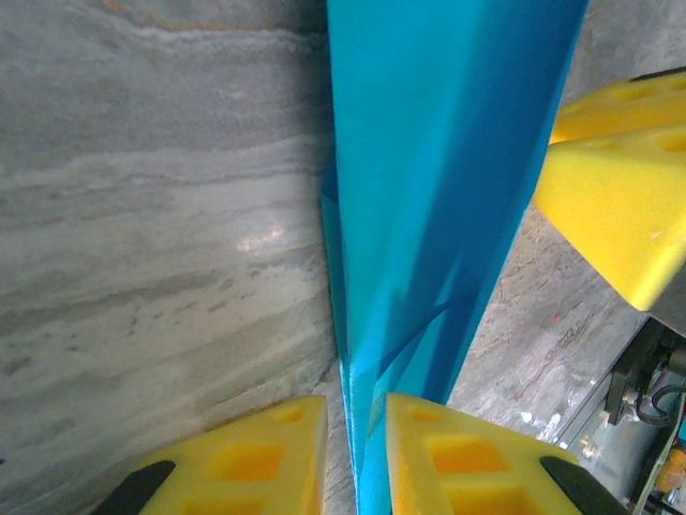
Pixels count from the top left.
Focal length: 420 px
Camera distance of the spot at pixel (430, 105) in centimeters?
8.6 centimeters
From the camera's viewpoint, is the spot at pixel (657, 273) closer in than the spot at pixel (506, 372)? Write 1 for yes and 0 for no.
1
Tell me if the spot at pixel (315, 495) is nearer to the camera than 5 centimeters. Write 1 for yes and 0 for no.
0
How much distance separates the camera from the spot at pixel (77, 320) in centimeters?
5.8 centimeters
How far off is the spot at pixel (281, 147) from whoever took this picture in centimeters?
7.0 centimeters
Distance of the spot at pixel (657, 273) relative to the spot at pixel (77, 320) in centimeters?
10.6 centimeters
